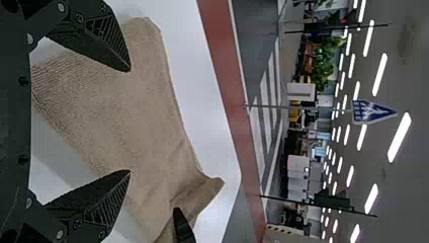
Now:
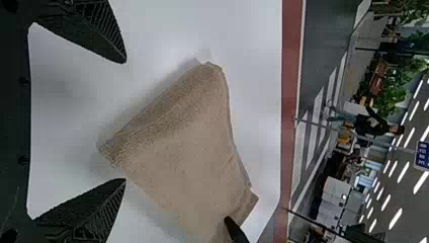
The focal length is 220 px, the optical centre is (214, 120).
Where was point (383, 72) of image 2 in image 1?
[312, 52]
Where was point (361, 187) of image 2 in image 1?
[318, 158]
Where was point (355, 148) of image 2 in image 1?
[305, 123]
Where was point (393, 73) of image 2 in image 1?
[319, 51]
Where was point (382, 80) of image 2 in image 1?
[313, 59]
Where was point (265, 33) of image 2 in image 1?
out of view
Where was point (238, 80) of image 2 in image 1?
[138, 15]
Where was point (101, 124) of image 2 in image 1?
out of view
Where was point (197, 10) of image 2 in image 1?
out of view
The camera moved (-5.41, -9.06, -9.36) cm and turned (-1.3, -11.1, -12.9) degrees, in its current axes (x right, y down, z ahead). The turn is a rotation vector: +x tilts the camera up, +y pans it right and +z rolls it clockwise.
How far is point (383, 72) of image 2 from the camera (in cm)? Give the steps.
In image 1: (312, 52)
Lens distortion: small
Without the rotation = (312, 52) rotated by (1.3, 11.1, 12.9) degrees = (385, 70)
Shift in x = 385 − 383 = 2 px, too small to triangulate
Depth ≈ 808.8 cm
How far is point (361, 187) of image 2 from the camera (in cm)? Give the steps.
In image 1: (318, 158)
Lens distortion: small
Without the rotation = (318, 158) rotated by (1.3, 11.1, 12.9) degrees = (363, 187)
Shift in x = 363 − 361 = 2 px, too small to triangulate
Depth ≈ 838.3 cm
